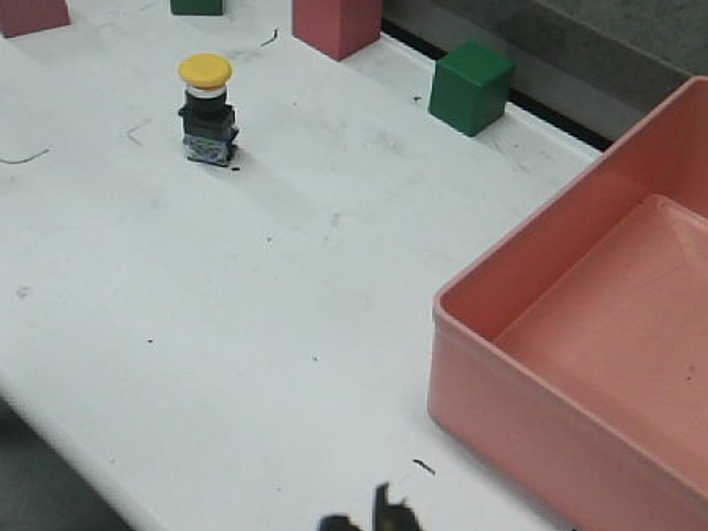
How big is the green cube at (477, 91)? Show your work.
Physical size ≈ 6.8 cm
Endpoints: (435, 70), (505, 105)
Size in pixels = sqrt((505 - 435)^2 + (105 - 70)^2) = 78 px
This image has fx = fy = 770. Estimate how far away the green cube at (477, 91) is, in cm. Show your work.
Distance = focal length * physical size / size in pixels = 770 * 6.8 / 78 = 67.1 cm
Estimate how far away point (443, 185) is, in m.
0.62
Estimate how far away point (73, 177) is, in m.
0.59
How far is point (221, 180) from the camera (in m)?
0.60
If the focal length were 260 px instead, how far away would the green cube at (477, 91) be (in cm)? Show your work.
Distance = focal length * physical size / size in pixels = 260 * 6.8 / 78 = 22.7 cm
